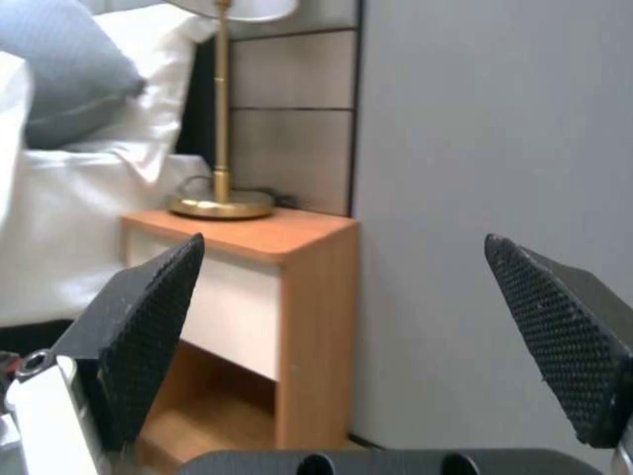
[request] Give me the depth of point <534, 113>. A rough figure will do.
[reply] 59 centimetres.
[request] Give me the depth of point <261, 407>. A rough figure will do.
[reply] 81 centimetres.
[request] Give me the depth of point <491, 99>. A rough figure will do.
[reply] 62 centimetres.
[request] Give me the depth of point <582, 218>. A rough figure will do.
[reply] 58 centimetres.
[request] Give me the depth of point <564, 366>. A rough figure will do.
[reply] 8 centimetres.
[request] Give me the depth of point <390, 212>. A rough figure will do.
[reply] 73 centimetres.
